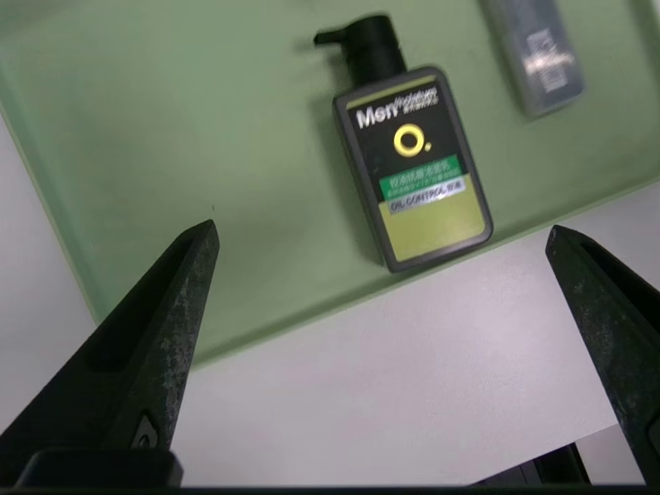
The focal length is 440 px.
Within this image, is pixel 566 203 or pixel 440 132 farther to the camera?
pixel 566 203

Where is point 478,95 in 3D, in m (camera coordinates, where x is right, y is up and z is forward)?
(0.091, 0.093, 0.269)

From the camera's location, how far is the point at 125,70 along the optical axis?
27.0 centimetres

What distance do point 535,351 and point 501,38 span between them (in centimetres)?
19.5

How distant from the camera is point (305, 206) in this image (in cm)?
27.3

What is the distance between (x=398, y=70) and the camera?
239 millimetres

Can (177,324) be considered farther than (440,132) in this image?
No

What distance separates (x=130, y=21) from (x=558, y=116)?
0.873ft

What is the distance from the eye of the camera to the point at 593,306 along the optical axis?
0.098 m

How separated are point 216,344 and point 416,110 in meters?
0.182

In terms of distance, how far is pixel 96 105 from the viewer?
0.271 metres

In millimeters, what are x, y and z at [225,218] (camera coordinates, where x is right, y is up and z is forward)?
(-63, 18, 274)

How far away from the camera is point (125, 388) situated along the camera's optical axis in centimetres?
7.2

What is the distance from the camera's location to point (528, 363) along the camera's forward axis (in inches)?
10.98

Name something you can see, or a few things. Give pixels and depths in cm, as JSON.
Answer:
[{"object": "green tray", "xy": [113, 137], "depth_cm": 27.2}, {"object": "flat grey packet", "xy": [537, 61], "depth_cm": 25.2}, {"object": "black pump bottle", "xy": [413, 162], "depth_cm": 23.5}]

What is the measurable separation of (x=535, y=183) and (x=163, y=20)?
0.247 meters

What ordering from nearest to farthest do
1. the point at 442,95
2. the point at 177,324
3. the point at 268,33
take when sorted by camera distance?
the point at 177,324 < the point at 442,95 < the point at 268,33

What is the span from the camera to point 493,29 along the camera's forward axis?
266 millimetres
